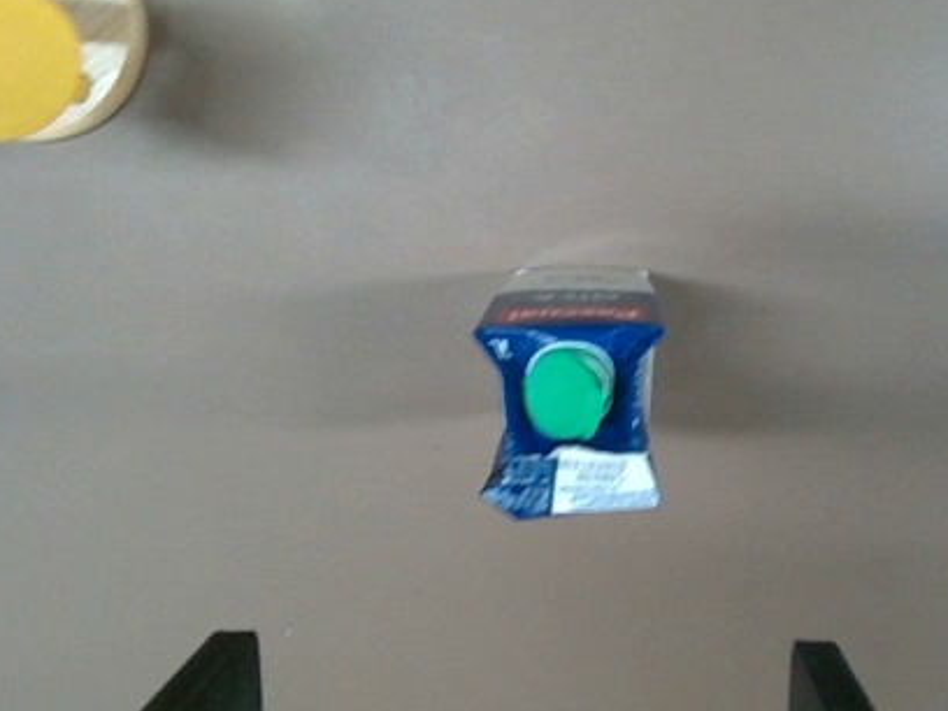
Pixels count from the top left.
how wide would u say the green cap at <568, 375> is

Probably around 3.2 cm.

